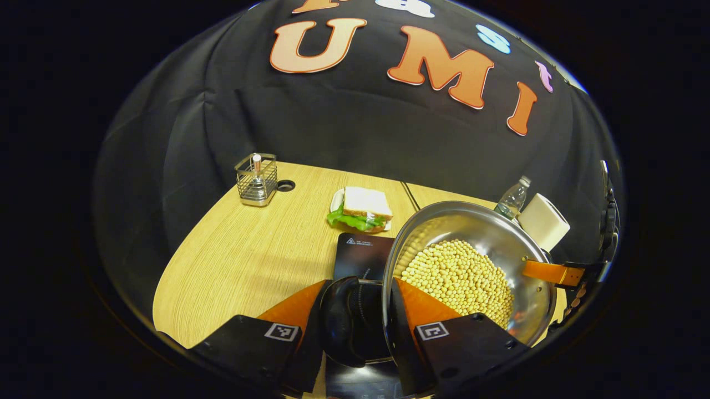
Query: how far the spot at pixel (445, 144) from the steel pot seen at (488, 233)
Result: around 18 inches
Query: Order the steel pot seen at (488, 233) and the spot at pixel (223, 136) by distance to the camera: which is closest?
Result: the steel pot seen at (488, 233)
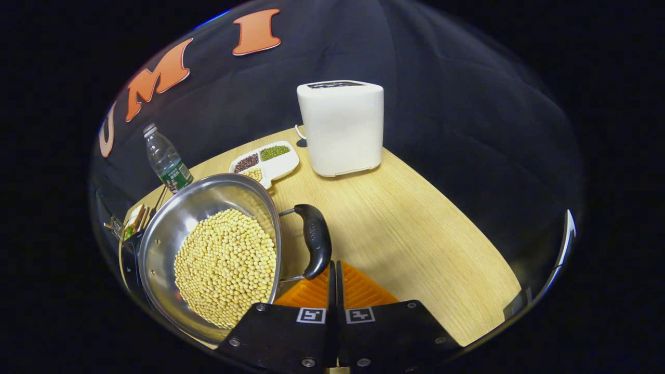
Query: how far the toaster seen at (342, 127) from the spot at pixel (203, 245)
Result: around 12 inches
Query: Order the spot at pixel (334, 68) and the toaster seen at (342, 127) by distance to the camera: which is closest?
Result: the toaster seen at (342, 127)
